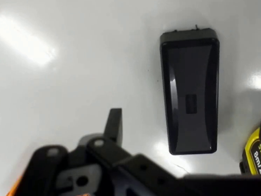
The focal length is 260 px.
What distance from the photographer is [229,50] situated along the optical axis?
228 mm

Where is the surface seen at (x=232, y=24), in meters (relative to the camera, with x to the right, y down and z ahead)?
(0.088, -0.063, 0.216)

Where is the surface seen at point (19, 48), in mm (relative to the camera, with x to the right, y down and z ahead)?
(-108, -48, 255)

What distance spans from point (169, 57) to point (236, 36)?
6.5 cm

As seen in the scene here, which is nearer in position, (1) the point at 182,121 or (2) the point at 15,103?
(1) the point at 182,121

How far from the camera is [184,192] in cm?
7.8

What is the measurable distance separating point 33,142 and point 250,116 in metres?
0.252

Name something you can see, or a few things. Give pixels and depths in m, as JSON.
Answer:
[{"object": "white table", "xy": [73, 50], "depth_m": 0.248}, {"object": "duster", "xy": [191, 92], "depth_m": 0.227}]

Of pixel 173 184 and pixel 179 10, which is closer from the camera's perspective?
pixel 173 184

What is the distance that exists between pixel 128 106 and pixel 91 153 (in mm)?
165

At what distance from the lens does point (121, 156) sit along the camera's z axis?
0.333 ft

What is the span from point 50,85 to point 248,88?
200 mm

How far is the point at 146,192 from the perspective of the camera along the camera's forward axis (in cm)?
8.2

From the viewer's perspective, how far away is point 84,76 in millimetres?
262

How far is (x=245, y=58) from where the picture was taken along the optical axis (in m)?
0.230

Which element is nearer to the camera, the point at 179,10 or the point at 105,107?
the point at 179,10

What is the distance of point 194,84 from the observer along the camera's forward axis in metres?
0.222

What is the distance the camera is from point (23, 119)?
0.302 meters
